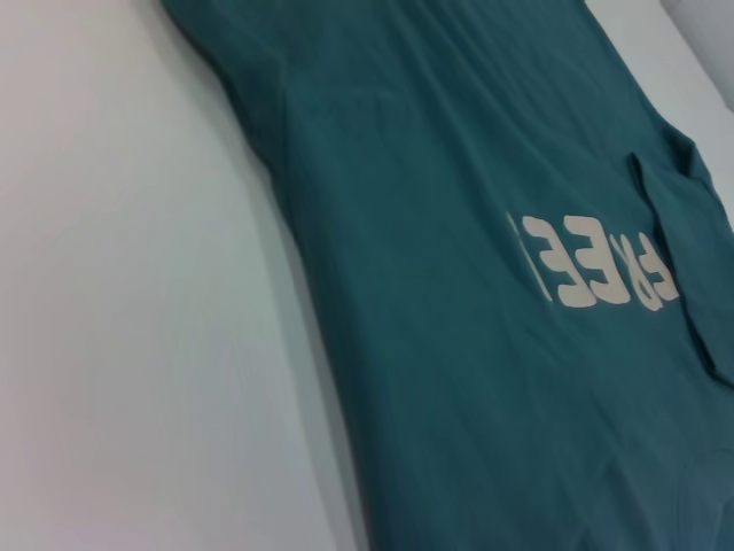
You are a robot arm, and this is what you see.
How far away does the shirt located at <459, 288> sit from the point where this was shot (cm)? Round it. 28
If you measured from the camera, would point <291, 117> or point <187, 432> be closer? point <187, 432>
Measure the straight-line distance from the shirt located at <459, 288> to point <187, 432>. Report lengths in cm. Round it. 14
